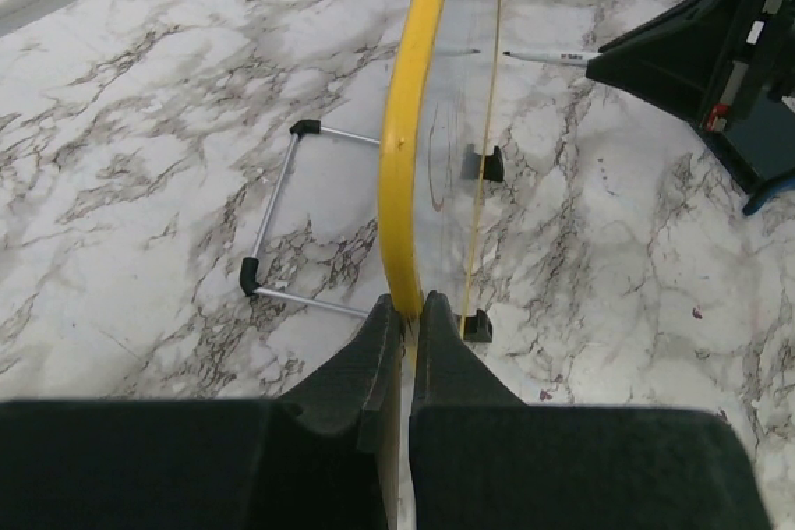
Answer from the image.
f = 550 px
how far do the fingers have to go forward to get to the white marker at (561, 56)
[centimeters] approx. 26 cm
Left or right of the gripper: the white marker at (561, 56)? right
